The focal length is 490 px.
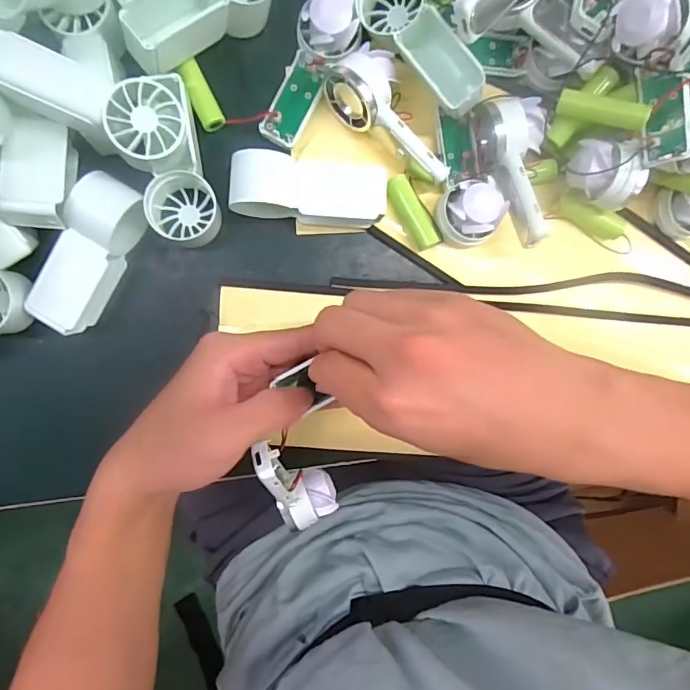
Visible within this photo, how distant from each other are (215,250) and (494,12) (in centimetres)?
21.3

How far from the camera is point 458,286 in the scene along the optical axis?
0.335m

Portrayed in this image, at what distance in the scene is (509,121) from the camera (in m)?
0.294

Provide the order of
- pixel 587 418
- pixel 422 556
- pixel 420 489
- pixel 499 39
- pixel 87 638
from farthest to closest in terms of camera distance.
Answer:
1. pixel 420 489
2. pixel 422 556
3. pixel 499 39
4. pixel 87 638
5. pixel 587 418

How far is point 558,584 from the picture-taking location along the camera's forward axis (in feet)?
1.365

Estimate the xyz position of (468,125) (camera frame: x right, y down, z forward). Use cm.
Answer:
(8.1, -14.4, 32.3)

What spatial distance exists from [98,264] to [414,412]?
20.5cm

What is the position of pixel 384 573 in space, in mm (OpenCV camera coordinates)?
(32, 184, 399)

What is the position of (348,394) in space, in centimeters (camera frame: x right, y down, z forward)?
(0.2, 2.3, 22.5)

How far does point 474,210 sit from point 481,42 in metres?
0.117

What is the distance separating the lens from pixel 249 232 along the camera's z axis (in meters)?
0.323

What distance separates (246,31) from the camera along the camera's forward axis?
1.011ft

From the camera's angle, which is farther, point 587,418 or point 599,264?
point 599,264

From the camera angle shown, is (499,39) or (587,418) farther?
(499,39)

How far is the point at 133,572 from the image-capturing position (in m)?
0.273

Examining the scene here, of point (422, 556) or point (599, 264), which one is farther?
point (422, 556)

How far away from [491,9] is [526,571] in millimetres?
402

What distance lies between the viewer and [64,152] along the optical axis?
272mm

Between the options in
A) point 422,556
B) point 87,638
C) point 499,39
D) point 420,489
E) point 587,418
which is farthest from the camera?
point 420,489

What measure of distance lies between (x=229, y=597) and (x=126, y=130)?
399mm

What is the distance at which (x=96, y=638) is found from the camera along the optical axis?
27.1 cm

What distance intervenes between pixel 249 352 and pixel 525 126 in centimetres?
21.2

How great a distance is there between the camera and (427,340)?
20.6cm
